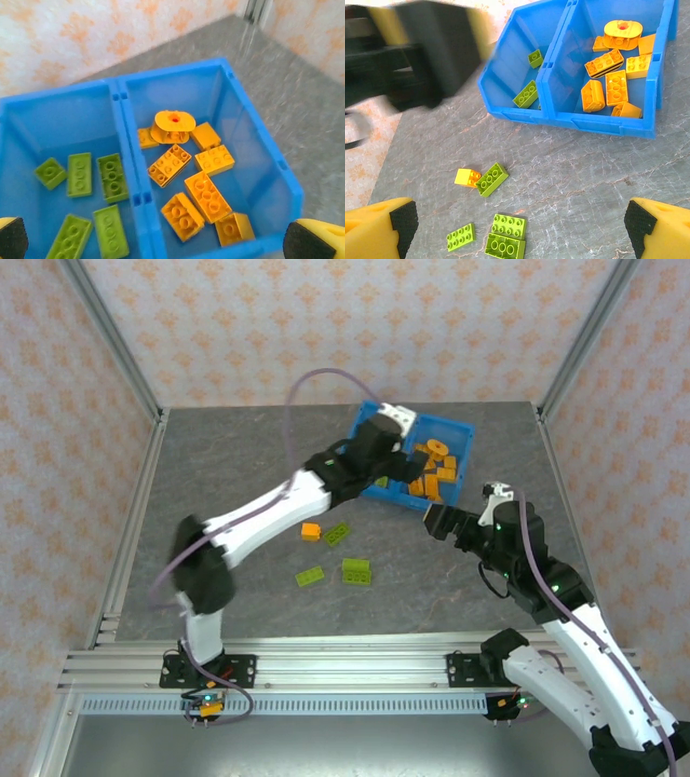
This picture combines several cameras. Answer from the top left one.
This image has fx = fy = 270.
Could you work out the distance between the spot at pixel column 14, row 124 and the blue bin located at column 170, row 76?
21.3 centimetres
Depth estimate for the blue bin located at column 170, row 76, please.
36.1 centimetres
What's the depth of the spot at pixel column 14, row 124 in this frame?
33.2 centimetres
